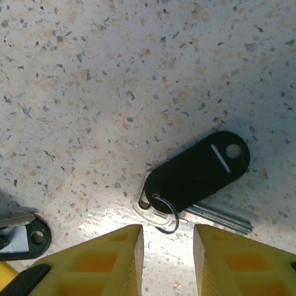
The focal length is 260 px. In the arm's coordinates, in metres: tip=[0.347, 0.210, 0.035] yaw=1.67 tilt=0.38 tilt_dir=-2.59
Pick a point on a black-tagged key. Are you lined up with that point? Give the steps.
Black-tagged key: at (197, 171)
Going straight down, the gripper lands at: (175, 216)
Offset right in the picture: about 0.010 m
Offset up in the picture: about 0.020 m
Picture right, in the arm's axes = (cos(yaw), sin(yaw)) = (cos(1.67), sin(1.67)) = (-0.099, 0.995)
Picture up, in the arm's axes = (-sin(yaw), cos(yaw)) = (-0.995, -0.099)
Move = offset right * picture right + offset up * picture up = 0.010 * (-0.099, 0.995) + 0.020 * (-0.995, -0.099) = (-0.021, 0.008) m
New position = tip + move = (0.347, 0.210) + (-0.021, 0.008) = (0.326, 0.218) m
Length of the move = sqrt((-0.021)^2 + 0.008^2) = 0.022 m
Lined up (within 0.02 m)? 0.022 >= 0.02, so no
